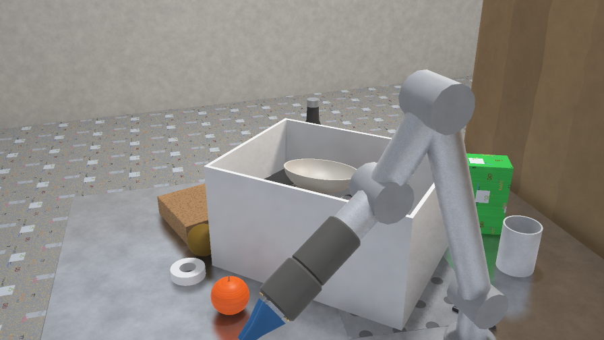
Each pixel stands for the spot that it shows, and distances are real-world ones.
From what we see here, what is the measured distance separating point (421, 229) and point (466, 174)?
0.769 feet

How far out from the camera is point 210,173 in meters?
1.007

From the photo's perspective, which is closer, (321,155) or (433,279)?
(433,279)

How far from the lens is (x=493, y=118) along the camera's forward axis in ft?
4.838

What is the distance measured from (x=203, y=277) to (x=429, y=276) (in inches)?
17.22

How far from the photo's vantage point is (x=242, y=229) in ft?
3.353

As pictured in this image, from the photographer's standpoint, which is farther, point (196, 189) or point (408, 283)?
point (196, 189)

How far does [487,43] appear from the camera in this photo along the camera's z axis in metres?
1.466

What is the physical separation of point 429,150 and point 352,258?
306 millimetres

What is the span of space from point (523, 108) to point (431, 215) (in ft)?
1.836

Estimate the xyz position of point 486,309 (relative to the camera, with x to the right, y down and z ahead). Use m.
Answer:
(0.270, 0.204, 0.799)

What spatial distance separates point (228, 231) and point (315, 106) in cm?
43.8

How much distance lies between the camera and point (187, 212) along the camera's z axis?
3.954 feet

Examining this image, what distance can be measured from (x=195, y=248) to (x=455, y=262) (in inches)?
21.22

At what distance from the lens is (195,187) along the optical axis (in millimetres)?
1316

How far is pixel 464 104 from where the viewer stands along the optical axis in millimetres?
630

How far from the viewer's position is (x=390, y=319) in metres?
0.931

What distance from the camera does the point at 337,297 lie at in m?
0.971

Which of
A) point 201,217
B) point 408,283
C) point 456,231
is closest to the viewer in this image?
point 456,231

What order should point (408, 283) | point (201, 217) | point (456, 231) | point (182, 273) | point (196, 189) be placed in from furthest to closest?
1. point (196, 189)
2. point (201, 217)
3. point (182, 273)
4. point (408, 283)
5. point (456, 231)

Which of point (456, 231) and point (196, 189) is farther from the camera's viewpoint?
point (196, 189)

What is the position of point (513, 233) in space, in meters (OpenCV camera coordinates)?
(0.402, 0.121, 1.037)

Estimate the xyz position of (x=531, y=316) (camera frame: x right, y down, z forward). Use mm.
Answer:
(405, 258, 961)
